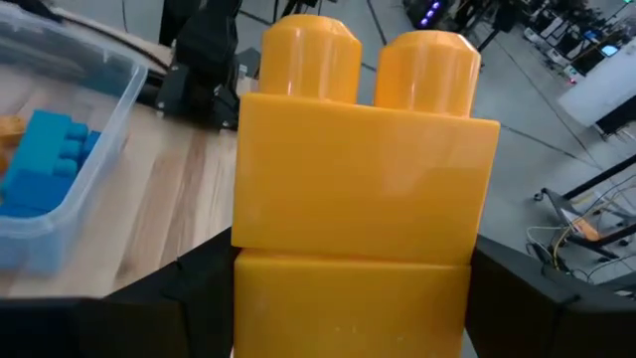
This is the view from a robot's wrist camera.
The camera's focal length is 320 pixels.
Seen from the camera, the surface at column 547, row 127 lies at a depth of 169.9 in.
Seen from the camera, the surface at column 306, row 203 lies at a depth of 3.2 in.
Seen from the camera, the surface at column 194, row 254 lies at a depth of 3.1 in.
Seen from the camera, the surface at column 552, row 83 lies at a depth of 205.8 in.
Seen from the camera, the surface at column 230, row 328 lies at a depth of 3.3 in.
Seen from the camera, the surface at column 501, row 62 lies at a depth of 201.6 in.
